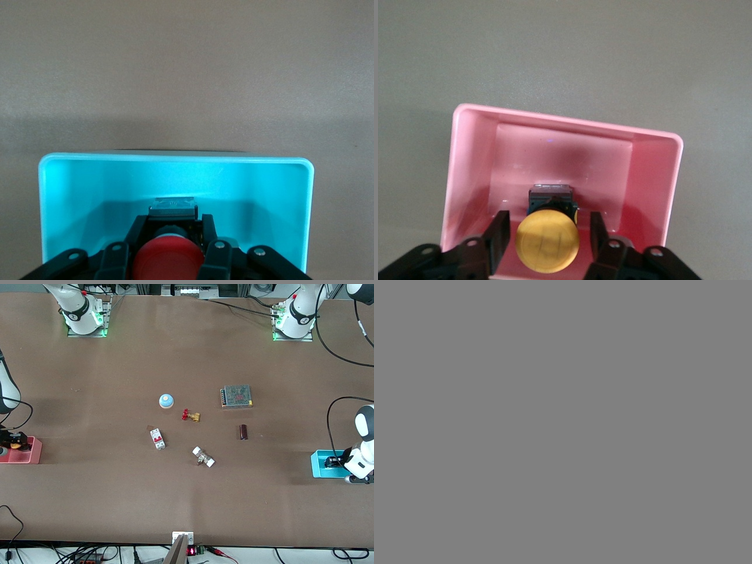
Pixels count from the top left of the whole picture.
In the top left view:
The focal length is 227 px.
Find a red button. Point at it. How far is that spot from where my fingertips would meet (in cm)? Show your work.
Where the fingertips would meet: at (174, 228), depth ≈ 16.4 cm
Red button: at (166, 263), depth ≈ 10.7 cm
Forward = object depth − fingertip depth = 10.7 − 16.4 = -5.7 cm
Right of the fingertips ≈ 0.0 cm
Down from the fingertips ≈ -0.5 cm
Distance = √(forward² + right² + down²) = √((-5.7)² + 0.0² + (-0.5)²) = 5.7 cm
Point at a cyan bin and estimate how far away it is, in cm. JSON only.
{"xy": [176, 178], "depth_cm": 18.7}
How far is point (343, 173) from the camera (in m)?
0.195
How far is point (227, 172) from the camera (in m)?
0.188
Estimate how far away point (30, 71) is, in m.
0.175
